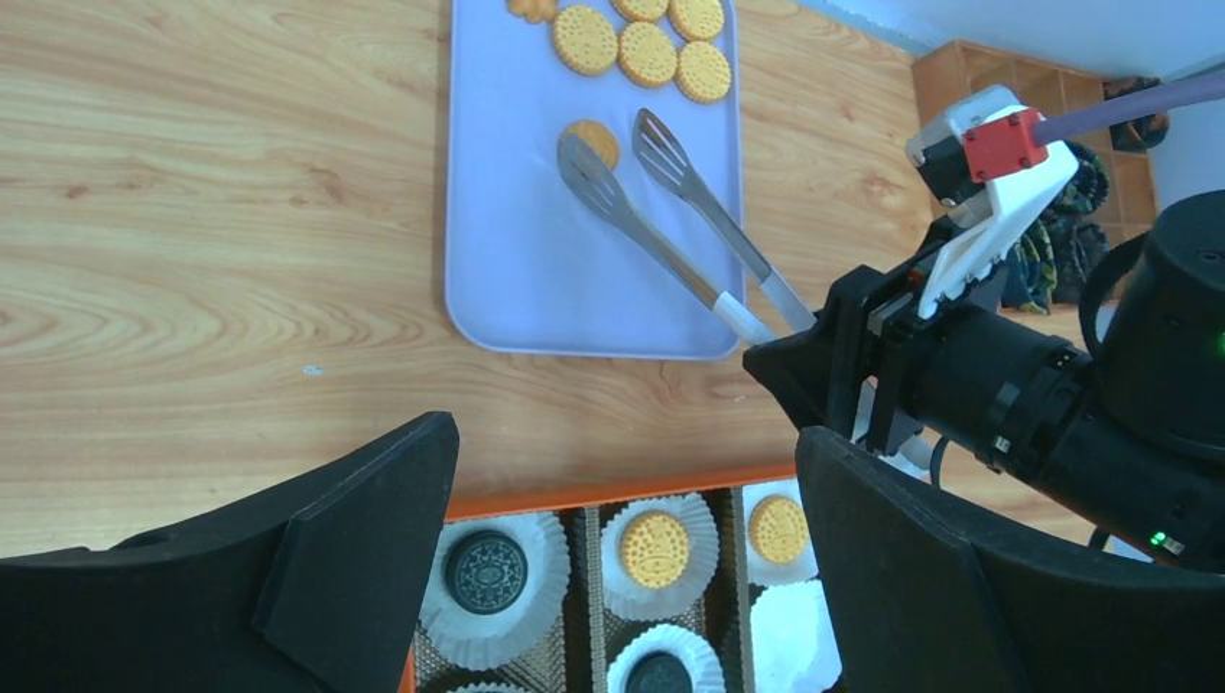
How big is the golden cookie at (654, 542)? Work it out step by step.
Real span ~ 4.9 cm
Edge pixels: (654, 511), (654, 588)
Span in the image = 588 - 511 = 77 px
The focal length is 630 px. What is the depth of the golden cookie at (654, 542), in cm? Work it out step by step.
Distance from the camera = focal length * real span / span in the image = 630 * 4.9 / 77 = 40.1 cm
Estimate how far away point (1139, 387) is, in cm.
18.9
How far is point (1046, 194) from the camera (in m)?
0.213
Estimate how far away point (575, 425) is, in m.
0.408
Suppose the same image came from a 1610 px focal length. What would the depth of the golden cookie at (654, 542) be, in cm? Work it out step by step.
Distance from the camera = focal length * real span / span in the image = 1610 * 4.9 / 77 = 102.5 cm
